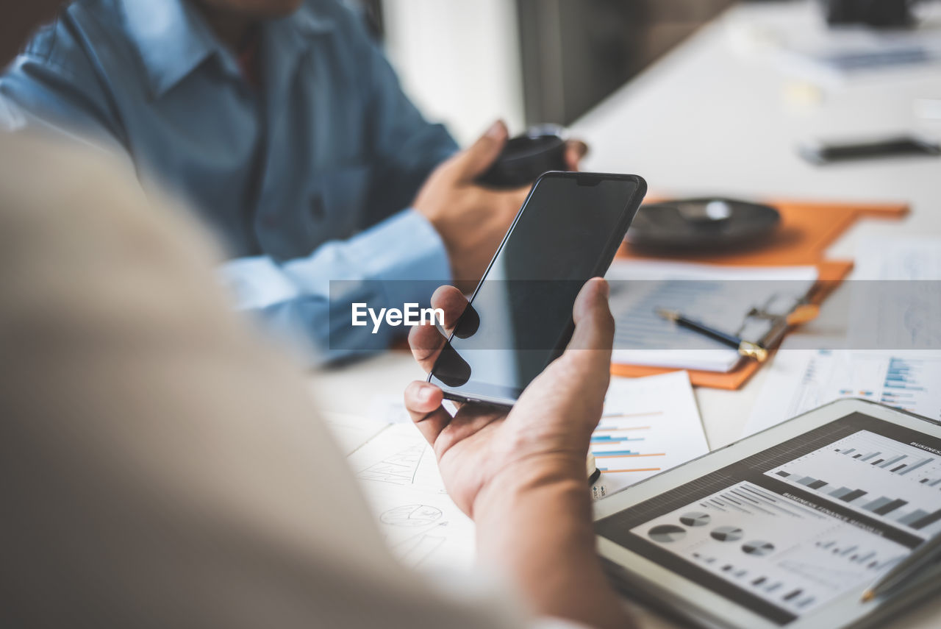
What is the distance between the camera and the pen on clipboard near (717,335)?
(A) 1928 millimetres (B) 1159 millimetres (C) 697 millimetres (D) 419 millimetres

B

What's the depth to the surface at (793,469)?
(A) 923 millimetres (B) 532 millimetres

A

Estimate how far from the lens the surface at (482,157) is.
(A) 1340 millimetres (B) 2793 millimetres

A

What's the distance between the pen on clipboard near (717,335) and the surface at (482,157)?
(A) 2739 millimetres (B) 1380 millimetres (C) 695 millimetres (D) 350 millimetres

D

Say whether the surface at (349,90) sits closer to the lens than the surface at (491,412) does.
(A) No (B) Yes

A

